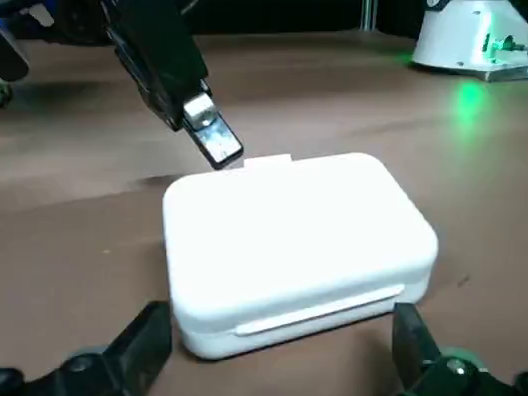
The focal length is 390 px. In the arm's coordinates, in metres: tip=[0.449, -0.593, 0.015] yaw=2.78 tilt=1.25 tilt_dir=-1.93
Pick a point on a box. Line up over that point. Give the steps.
Box: at (298, 241)
Spot straight below the gripper: (283, 307)
Offset right in the picture ≈ 0.006 m
Offset up in the picture ≈ 0.007 m
Picture right, in the arm's axes = (cos(yaw), sin(yaw)) = (cos(2.78), sin(2.78)) = (-0.935, 0.354)
Picture up, in the arm's axes = (-sin(yaw), cos(yaw)) = (-0.354, -0.935)
Move = offset right × picture right + offset up × picture up = 0.006 × (-0.935, 0.354) + 0.007 × (-0.354, -0.935) = (-0.008, -0.004) m
Goal = tip + move = (0.449, -0.593) + (-0.008, -0.004) = (0.441, -0.597) m
Distance to move = √((-0.008)² + (-0.004)²) = 0.009 m
Lined up already (within 0.02 m)? 0.009 < 0.02, so yes
